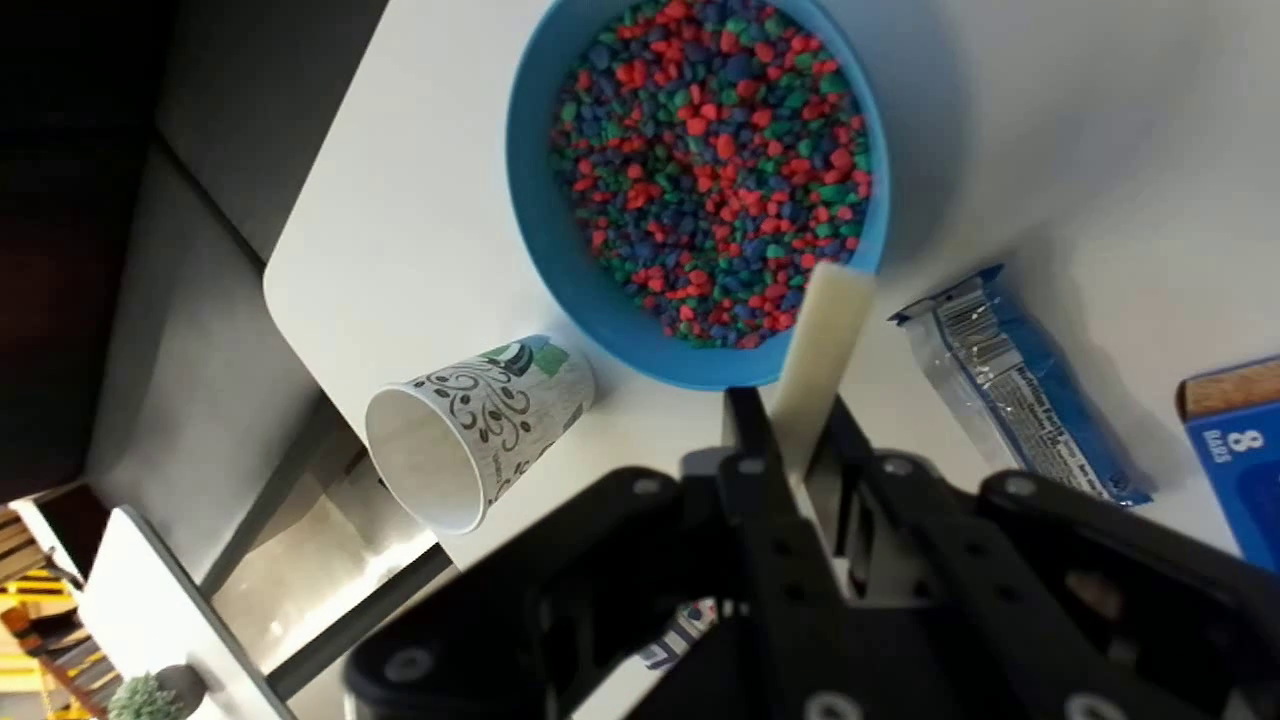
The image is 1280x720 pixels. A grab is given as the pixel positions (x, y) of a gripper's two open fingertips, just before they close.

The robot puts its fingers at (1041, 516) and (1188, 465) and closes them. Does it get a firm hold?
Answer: No

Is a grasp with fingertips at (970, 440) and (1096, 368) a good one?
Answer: Yes

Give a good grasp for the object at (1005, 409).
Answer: [[951, 424], [1100, 371]]

